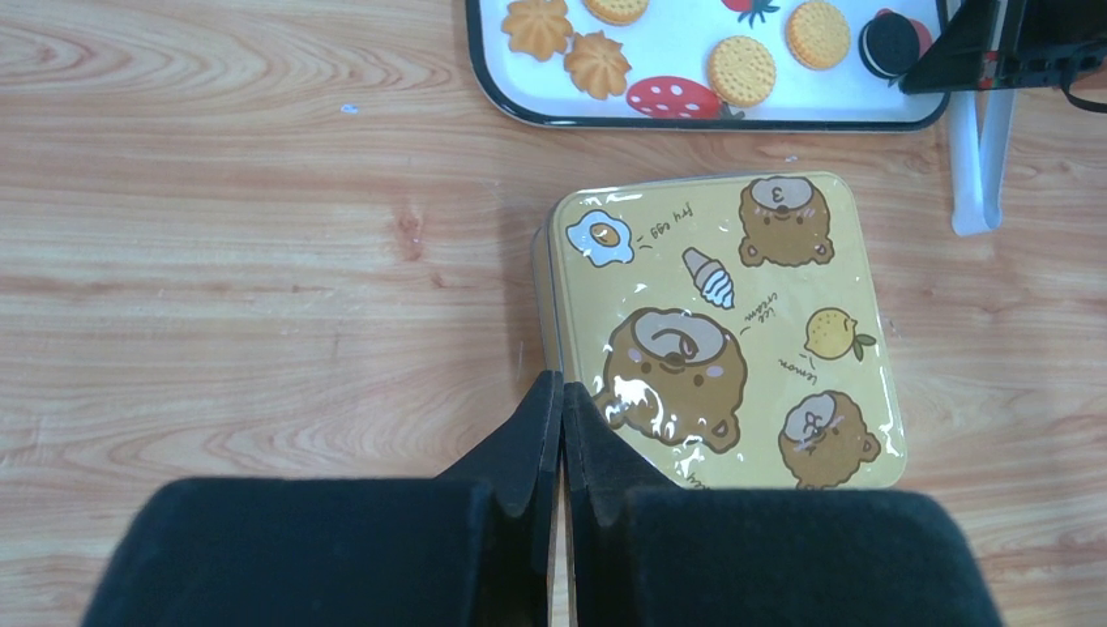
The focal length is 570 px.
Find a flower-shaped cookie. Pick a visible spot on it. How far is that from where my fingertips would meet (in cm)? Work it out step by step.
Where the fingertips would meet: at (560, 389), depth ≈ 14.9 cm
Flower-shaped cookie: at (547, 42), depth ≈ 35.2 cm
Forward = object depth - fingertip depth = 35.2 - 14.9 = 20.3 cm
Right of the fingertips ≈ -0.9 cm
Down from the fingertips ≈ -19.2 cm
Total distance = √(forward² + right² + down²) = √(20.3² + (-0.9)² + (-19.2)²) = 28.0 cm
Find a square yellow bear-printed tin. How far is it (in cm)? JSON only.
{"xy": [705, 277], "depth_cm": 29.9}
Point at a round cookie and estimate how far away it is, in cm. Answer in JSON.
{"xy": [739, 64], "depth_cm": 37.9}
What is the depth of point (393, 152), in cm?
32.7
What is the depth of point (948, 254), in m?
0.42
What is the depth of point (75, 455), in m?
0.28
